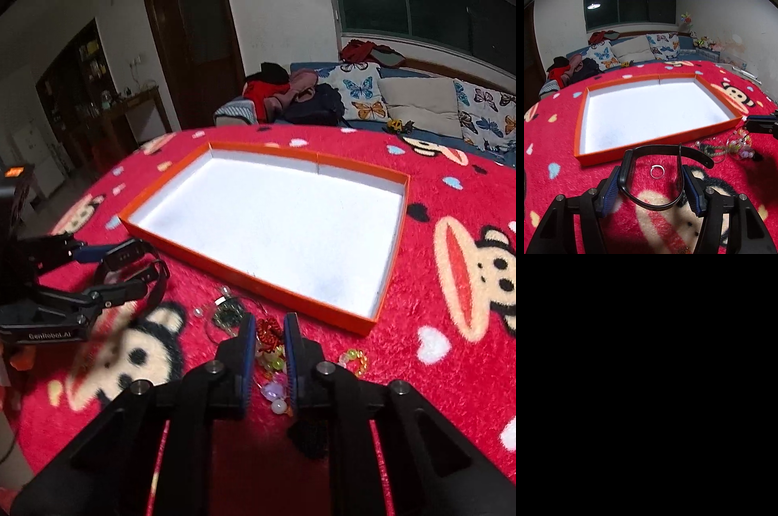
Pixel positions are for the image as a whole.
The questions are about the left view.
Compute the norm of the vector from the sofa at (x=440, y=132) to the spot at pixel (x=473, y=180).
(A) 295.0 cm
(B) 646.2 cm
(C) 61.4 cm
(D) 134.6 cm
D

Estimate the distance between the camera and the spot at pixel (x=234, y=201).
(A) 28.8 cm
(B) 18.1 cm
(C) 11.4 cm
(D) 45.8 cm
A

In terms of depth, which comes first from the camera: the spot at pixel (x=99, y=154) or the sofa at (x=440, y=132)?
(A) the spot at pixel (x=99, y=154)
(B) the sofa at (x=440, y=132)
B

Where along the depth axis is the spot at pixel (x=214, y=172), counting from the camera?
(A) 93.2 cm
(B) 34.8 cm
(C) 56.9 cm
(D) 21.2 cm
B

